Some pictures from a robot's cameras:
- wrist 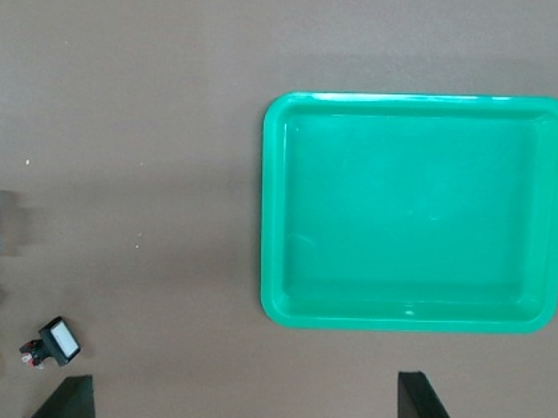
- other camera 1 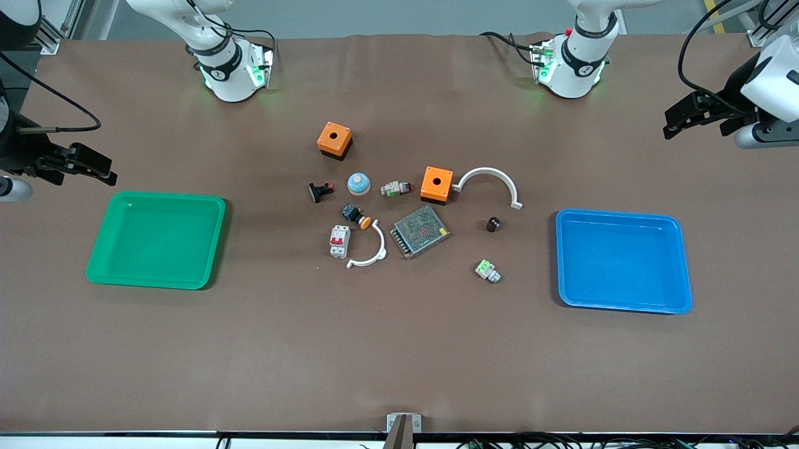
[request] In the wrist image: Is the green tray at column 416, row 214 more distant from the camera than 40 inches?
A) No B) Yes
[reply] A
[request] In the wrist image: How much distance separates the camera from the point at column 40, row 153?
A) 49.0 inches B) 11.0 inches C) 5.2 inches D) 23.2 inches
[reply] D
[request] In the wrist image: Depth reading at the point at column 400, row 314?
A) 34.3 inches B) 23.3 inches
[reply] B
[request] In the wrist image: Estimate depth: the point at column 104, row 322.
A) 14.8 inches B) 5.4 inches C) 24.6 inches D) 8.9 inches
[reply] C
